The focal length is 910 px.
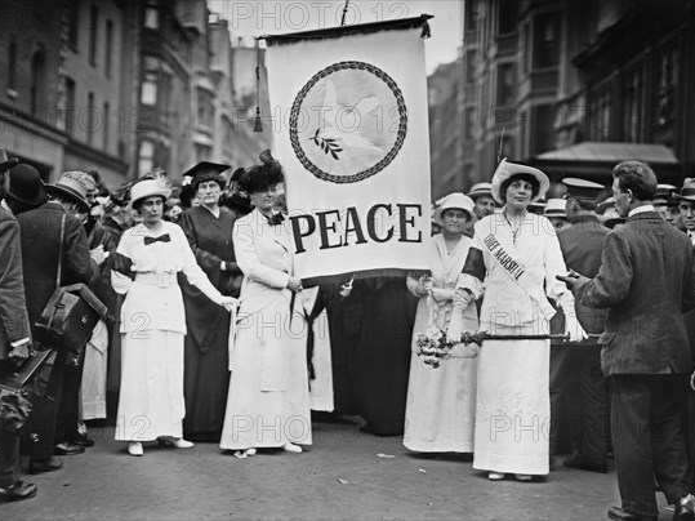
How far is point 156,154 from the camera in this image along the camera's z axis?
1722 inches

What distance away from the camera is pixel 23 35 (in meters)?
22.6

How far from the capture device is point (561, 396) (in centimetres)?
731

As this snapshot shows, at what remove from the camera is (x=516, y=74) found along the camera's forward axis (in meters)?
36.6

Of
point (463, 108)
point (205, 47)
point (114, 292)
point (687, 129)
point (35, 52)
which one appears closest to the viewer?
point (114, 292)

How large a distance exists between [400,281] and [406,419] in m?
1.47

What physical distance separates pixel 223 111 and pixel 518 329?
6013 cm

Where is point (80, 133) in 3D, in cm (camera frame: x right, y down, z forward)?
(-878, -418, 3003)

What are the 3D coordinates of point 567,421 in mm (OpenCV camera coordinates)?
(1791, 1304, 7362)

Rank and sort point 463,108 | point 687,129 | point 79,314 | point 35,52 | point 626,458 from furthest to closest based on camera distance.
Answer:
point 463,108, point 35,52, point 687,129, point 79,314, point 626,458

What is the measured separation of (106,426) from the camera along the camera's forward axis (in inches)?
329

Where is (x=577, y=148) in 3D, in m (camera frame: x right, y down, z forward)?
(4.56, -2.22, 18.01)

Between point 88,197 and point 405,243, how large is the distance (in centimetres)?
266

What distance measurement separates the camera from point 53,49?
25.2 m

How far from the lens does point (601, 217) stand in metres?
7.70

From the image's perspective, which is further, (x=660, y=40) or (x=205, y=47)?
(x=205, y=47)

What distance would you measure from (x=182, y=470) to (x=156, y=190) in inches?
86.5

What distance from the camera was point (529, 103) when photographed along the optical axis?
117ft

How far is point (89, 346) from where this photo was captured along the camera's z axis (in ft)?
26.0

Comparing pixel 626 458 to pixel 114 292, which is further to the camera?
pixel 114 292

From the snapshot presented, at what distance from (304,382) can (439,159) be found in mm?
55701

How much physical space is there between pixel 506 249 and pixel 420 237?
0.74 meters
